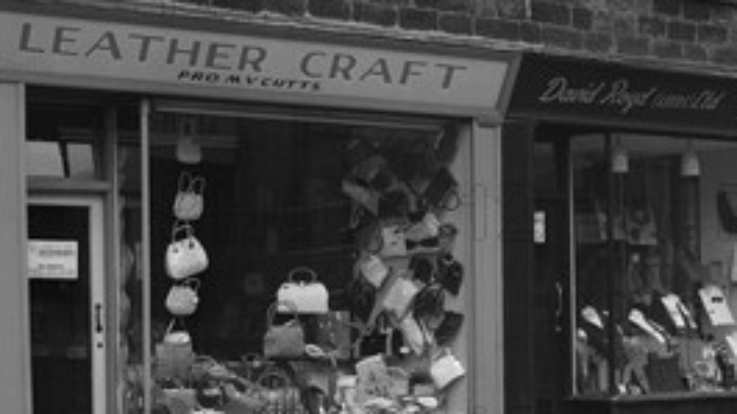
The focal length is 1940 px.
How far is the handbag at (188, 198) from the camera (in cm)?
1393.0
